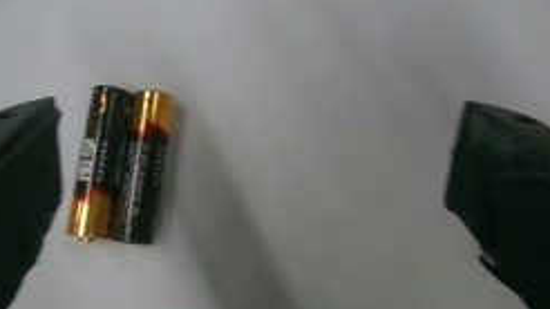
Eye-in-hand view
1. So how long's the battery at (99,182)? Tell me briefly.
I'd guess 4.9 cm.
2. Please work out how wide the battery at (99,182) is. Tell me briefly.
Maybe 1.4 cm.
